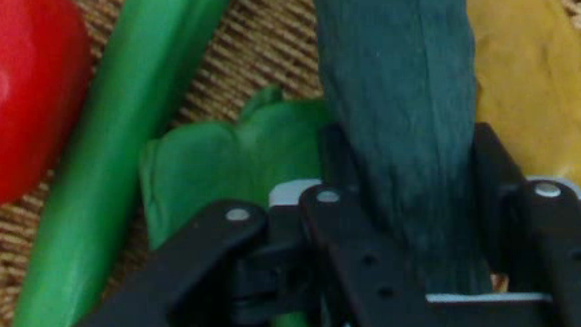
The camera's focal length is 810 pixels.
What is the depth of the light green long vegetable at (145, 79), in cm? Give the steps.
True span ≈ 2.9 cm
Opposite edges: (100, 59), (180, 95)
Apparent span = sqrt((180 - 100)^2 + (95 - 59)^2) = 88 px
Depth = focal length * true span / apparent span = 810 * 2.9 / 88 = 26.7 cm
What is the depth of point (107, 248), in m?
0.257
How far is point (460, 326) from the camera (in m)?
0.114
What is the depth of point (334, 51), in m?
0.183
